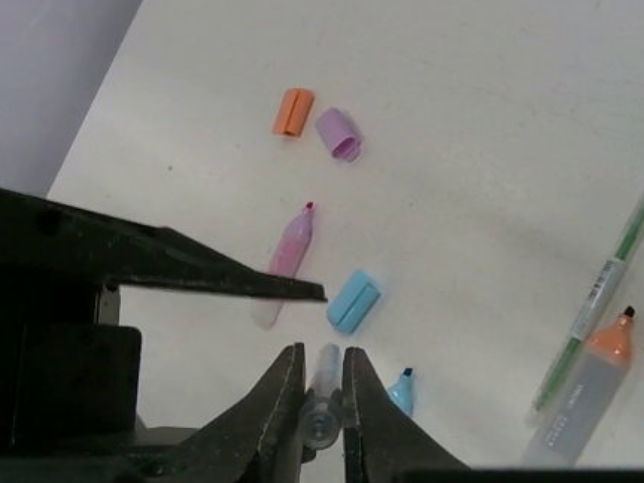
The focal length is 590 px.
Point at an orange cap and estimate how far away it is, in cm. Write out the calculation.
Location: (297, 102)
Endpoints: (286, 134), (302, 88)
Span in pixels = √((302 - 286)² + (134 - 88)²) = 49 px
Real span ≈ 4.1 cm
Depth = focal length × real span / span in pixels = 590 × 4.1 / 49 = 49.4 cm
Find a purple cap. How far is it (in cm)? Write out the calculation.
Location: (340, 136)
Endpoints: (324, 113), (354, 158)
Span in pixels = √((354 - 324)² + (158 - 113)²) = 54 px
Real span ≈ 4.3 cm
Depth = focal length × real span / span in pixels = 590 × 4.3 / 54 = 47.0 cm
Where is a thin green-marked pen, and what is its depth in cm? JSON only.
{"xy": [611, 273], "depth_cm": 31.4}
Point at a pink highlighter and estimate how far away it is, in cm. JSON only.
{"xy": [297, 236], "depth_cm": 46.1}
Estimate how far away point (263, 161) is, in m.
0.525
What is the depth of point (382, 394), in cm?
10.8
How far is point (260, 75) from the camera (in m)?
0.558
